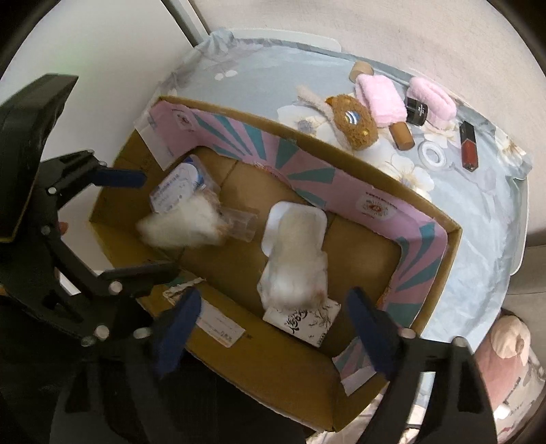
The distance of the open cardboard box at pixel (283, 369) from the brown plush pouch at pixel (354, 123) is about 0.247 m.
Looking at the tan bottle at pixel (402, 135) and the open cardboard box at pixel (283, 369), the one further back is the tan bottle.
Along the camera's viewing axis, the surface at (272, 184) is 0.238 m out.
Looking through the camera, the small printed white box at pixel (303, 323) is about 0.196 m away.
The distance between the camera and the black jar at pixel (416, 109) comes out to 0.187 m.
In camera coordinates, the brown plush pouch at pixel (354, 123) has a depth of 0.193 m.
